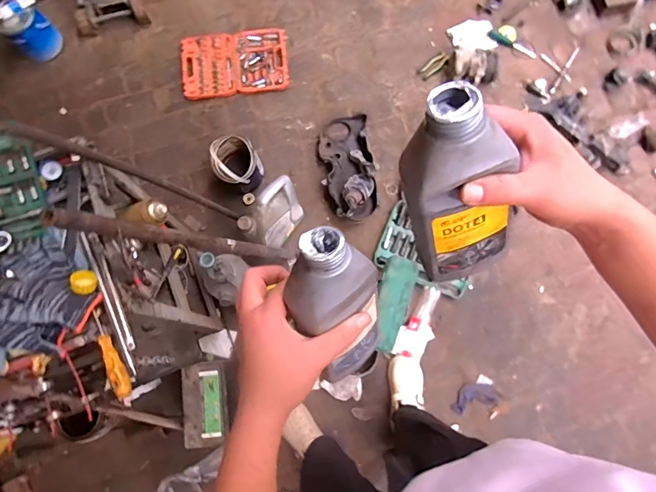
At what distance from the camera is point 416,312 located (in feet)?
4.575

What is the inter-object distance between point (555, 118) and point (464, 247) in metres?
1.384

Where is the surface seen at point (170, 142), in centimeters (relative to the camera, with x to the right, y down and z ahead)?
(-56.1, -36.7, 154.9)

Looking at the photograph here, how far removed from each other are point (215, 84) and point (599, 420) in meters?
1.696

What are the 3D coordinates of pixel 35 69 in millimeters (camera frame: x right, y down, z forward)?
(-1054, -633, 1569)

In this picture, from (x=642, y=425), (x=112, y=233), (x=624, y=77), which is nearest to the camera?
(x=112, y=233)

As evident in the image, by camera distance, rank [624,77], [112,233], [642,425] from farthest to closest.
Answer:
[624,77]
[642,425]
[112,233]

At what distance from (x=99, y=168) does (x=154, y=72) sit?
0.955 m

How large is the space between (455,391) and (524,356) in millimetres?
264

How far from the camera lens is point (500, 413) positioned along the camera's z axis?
4.574 ft

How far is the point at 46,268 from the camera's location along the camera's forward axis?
70.3cm

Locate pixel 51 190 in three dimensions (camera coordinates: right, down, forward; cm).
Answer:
(-51.8, -10.3, 80.7)

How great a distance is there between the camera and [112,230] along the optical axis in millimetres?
717

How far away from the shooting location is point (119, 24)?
1.592m

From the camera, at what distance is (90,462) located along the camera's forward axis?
53.10 inches

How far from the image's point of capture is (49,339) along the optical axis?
0.675 meters

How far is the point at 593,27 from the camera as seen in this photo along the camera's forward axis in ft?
5.231

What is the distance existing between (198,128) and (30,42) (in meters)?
0.600

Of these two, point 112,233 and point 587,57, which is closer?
point 112,233

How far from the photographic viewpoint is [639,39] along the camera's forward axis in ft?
5.127

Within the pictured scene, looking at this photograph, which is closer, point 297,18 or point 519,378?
point 519,378

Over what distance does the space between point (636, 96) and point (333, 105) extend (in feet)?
3.454

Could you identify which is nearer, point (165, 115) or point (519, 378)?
point (519, 378)
